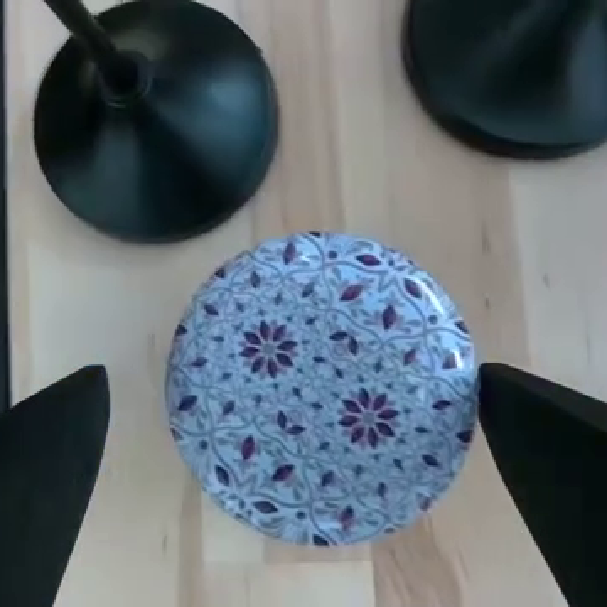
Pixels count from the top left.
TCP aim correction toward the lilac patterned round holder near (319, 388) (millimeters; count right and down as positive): [+1, -4]
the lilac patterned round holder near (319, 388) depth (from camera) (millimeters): 104
